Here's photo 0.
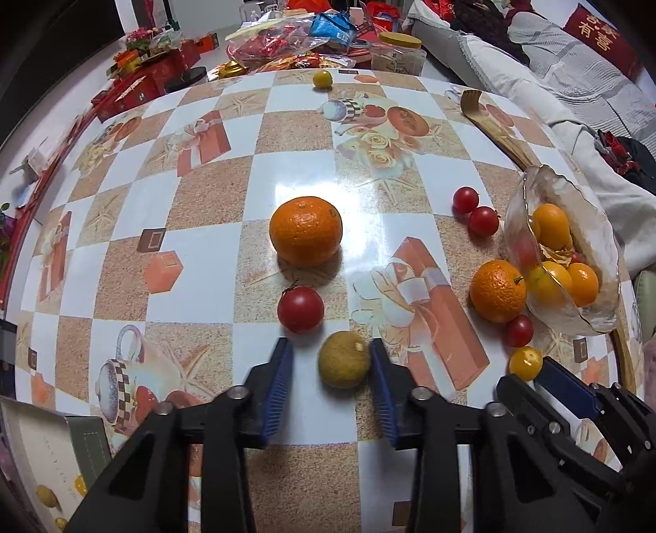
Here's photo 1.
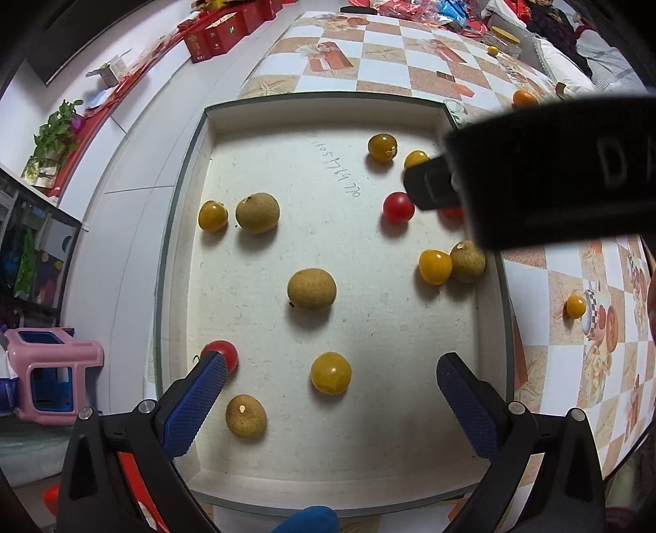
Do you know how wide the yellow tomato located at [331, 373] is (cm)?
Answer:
2.2 cm
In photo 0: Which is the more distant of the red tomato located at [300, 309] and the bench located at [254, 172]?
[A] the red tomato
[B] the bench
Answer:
[B]
